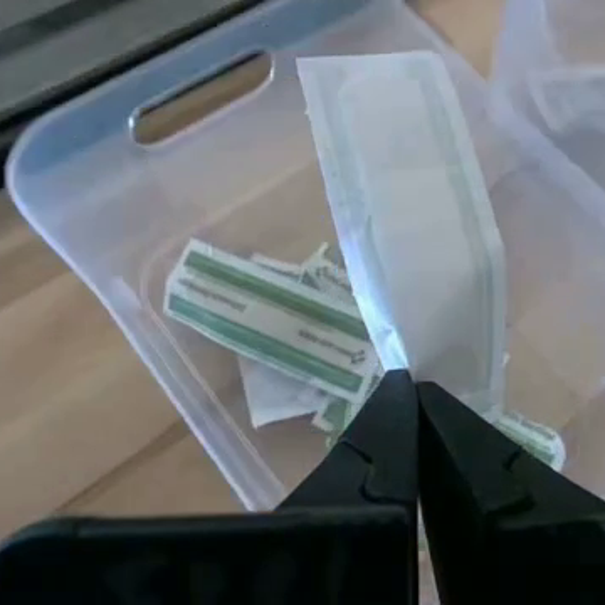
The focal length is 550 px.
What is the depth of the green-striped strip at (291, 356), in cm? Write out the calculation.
True span ≈ 8.1 cm
Endpoints: (169, 303), (359, 386)
Apparent span = sqrt((359 - 169)^2 + (386 - 303)^2) = 207 px
Distance from the camera = focal length * true span / apparent span = 550 * 8.1 / 207 = 21.5 cm
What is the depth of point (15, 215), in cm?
23.4
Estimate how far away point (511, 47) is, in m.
0.284
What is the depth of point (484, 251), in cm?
12.8
